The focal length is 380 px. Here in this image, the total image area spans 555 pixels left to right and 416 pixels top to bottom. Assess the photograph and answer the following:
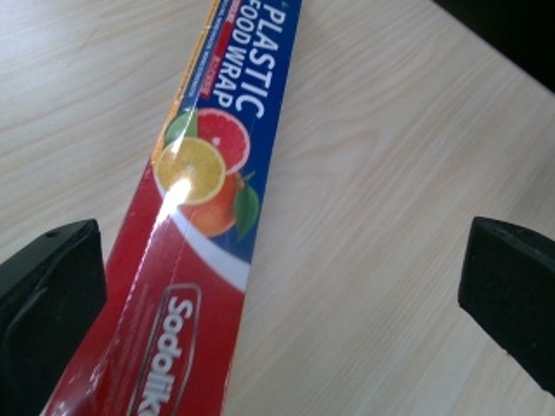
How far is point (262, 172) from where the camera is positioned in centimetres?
16.4

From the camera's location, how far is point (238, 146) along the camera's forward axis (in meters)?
0.17

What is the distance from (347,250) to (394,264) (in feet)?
0.10

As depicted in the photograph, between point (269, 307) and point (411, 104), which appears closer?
point (269, 307)

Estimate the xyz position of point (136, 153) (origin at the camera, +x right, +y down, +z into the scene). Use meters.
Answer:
(-0.080, -0.031, 0.207)

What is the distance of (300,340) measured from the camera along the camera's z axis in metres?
0.19

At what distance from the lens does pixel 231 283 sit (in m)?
0.14

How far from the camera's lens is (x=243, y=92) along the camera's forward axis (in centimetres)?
18.0

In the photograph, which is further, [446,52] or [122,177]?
[446,52]

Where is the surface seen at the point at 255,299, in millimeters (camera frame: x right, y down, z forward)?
(-11, 46, 190)

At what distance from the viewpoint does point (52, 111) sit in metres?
0.20

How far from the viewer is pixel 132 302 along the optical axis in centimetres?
12.2

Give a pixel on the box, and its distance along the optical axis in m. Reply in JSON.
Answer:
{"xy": [207, 208], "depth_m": 0.148}

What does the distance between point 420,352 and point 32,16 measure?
12.11 inches

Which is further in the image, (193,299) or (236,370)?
(236,370)

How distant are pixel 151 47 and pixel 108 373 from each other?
21.6 cm

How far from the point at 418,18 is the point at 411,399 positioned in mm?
316

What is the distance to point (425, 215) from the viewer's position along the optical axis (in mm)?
246
